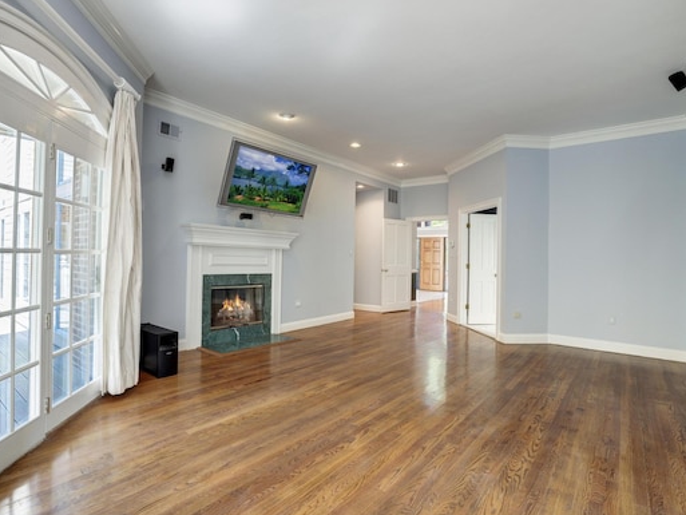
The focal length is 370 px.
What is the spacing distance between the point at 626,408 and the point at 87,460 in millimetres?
3995

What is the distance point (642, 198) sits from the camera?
496 centimetres

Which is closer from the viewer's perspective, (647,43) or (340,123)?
(647,43)

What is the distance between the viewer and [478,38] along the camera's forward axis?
304cm

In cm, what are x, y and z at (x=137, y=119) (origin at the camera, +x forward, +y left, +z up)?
(353, 201, 134)

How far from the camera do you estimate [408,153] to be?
636 cm

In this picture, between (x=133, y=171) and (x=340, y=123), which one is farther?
(x=340, y=123)

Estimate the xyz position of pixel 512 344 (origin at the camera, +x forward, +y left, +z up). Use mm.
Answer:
(5444, -2404, -1234)

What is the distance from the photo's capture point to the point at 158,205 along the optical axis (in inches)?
167

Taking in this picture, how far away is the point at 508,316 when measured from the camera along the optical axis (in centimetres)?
554

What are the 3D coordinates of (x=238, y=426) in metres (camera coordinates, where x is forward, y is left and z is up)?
(2.63, 0.75, -1.19)

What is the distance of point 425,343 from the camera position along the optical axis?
5.41m

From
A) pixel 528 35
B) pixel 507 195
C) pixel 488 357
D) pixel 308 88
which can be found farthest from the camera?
pixel 507 195

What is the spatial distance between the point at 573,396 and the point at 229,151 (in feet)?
15.2

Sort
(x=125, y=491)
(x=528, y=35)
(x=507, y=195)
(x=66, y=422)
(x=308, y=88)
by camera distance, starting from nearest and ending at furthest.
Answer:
(x=125, y=491), (x=66, y=422), (x=528, y=35), (x=308, y=88), (x=507, y=195)

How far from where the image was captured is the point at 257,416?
2796 mm

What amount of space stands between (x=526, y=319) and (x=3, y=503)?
18.8 ft

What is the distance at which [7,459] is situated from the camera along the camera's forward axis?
6.41ft

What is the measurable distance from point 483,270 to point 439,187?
2282 millimetres

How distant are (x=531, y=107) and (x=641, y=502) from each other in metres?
3.94

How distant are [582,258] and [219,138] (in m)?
5.20

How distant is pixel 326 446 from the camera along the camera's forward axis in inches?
94.7

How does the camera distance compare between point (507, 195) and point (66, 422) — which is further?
point (507, 195)
